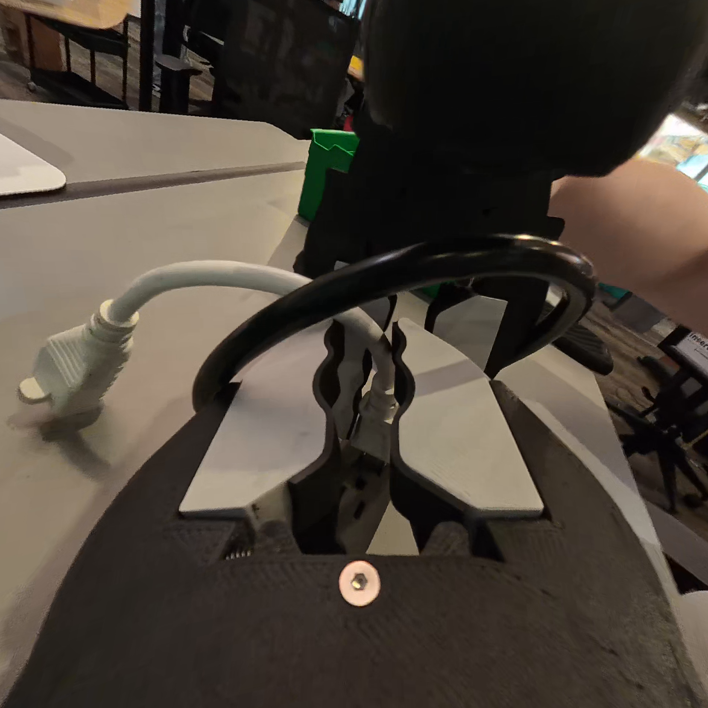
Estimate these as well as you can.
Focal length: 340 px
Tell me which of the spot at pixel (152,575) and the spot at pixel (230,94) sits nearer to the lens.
spot at pixel (152,575)
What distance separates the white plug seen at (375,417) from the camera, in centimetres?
16.4
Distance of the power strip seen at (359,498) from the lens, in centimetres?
20.5
